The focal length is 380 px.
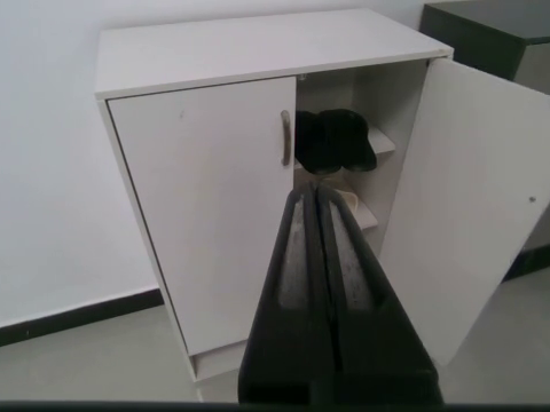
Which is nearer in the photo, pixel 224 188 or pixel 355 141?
pixel 224 188

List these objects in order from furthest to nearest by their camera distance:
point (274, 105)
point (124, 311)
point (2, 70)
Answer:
point (124, 311), point (2, 70), point (274, 105)

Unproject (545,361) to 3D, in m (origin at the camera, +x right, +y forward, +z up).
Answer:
(0.723, 0.968, -0.414)

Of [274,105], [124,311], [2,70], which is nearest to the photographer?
[274,105]

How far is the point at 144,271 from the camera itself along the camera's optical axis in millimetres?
976

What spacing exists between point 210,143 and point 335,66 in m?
0.190

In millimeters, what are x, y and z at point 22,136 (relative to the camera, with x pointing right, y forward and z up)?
(-452, 682, 124)

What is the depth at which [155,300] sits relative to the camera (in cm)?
103.6

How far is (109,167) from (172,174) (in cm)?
33.2

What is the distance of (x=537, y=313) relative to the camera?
106.5 cm

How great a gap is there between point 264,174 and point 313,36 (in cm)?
22.7

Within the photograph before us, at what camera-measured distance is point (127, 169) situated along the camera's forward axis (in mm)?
474

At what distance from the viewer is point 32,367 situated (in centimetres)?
93.2

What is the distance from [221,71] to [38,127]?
1.395 ft

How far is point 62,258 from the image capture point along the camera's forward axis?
2.866 feet

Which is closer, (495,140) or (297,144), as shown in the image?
(495,140)

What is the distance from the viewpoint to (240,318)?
775 millimetres

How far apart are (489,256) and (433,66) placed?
1.021ft

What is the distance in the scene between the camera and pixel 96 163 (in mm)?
749

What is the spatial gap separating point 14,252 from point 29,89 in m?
0.379

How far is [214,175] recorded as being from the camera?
52.7cm

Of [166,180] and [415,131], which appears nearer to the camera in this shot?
[166,180]

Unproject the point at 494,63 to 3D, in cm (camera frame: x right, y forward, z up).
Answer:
(37.7, 63.3, 24.5)
